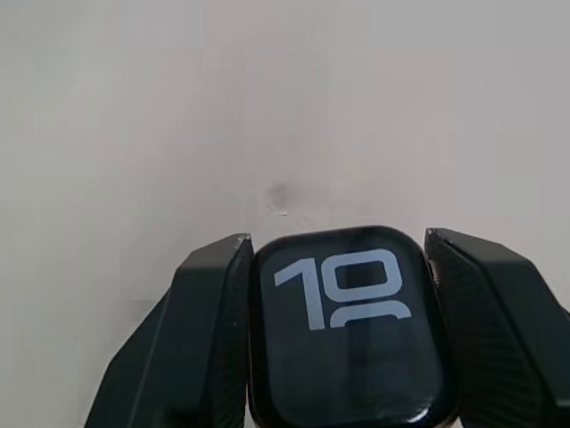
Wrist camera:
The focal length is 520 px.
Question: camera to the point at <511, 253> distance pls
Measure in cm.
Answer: 7.9 cm

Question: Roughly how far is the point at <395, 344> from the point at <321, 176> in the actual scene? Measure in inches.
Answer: 3.8 in

